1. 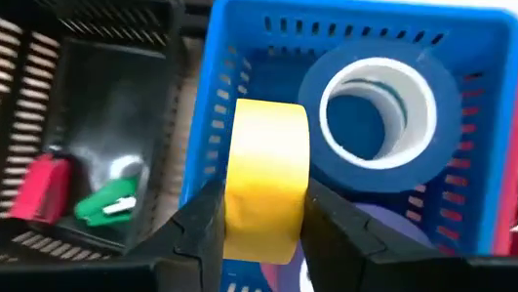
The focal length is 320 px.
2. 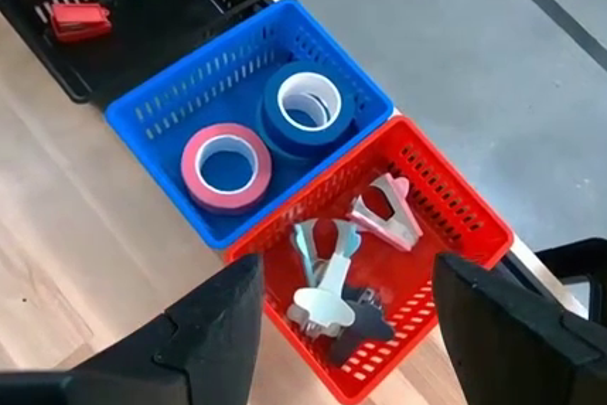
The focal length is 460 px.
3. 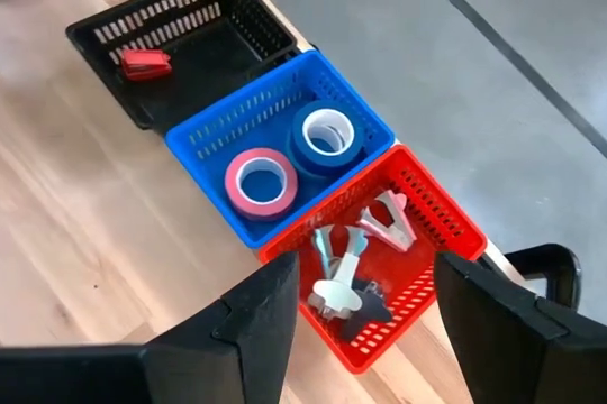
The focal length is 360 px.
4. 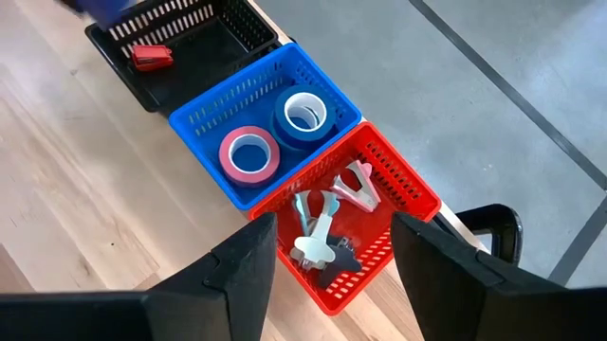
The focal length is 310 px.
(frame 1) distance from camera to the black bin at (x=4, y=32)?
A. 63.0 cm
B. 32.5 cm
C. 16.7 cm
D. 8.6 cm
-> C. 16.7 cm
